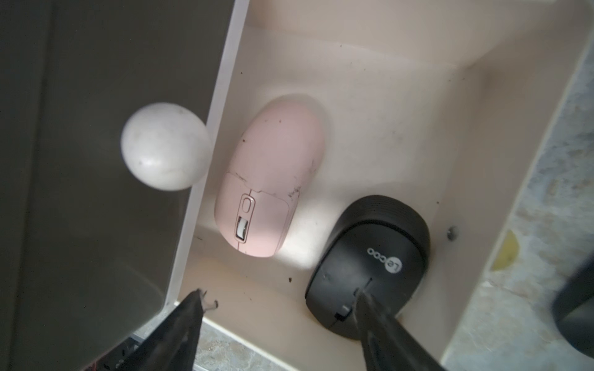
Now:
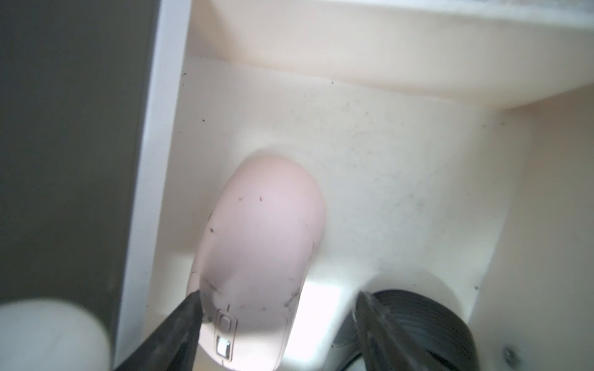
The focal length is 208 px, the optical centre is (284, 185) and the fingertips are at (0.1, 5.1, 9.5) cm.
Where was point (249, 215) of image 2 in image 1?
[270, 131]
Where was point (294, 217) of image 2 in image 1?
[302, 138]
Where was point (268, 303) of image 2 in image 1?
[277, 191]
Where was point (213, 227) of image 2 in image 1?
[244, 138]
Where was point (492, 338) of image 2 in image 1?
[440, 227]
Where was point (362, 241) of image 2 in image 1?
[355, 165]
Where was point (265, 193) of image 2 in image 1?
[283, 119]
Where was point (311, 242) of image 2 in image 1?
[312, 158]
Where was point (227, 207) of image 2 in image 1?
[256, 127]
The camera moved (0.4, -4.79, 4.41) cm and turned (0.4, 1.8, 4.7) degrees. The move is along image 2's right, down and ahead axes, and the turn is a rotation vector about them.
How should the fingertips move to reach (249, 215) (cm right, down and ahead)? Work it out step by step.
In image 1: (270, 131)
Lens distortion: small, but non-square pixels can throw off triangulation
Depth: about 9.4 cm
Right of the camera = (x - centre x) * depth / focal length = (249 - 284) * 9.4 / 208 = -1.6 cm
Down from the camera = (y - centre y) * depth / focal length = (215 - 185) * 9.4 / 208 = 1.4 cm
Offset = (right, down, depth) - fingertips = (-1.6, 1.4, 9.4) - (0.1, 5.1, 9.5) = (-1.7, -3.7, -0.1) cm
Between the fingers? no
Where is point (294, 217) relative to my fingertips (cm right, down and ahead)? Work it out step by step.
In image 1: (302, 138)
Lens distortion: small, but non-square pixels can throw off triangulation
Depth: about 9.8 cm
Right of the camera = (x - centre x) * depth / focal length = (294 - 284) * 9.8 / 208 = 0.5 cm
Down from the camera = (y - centre y) * depth / focal length = (217 - 185) * 9.8 / 208 = 1.5 cm
Offset = (right, down, depth) - fingertips = (0.5, 1.5, 9.8) - (0.1, 5.1, 9.5) = (0.4, -3.6, 0.3) cm
Between the fingers? no
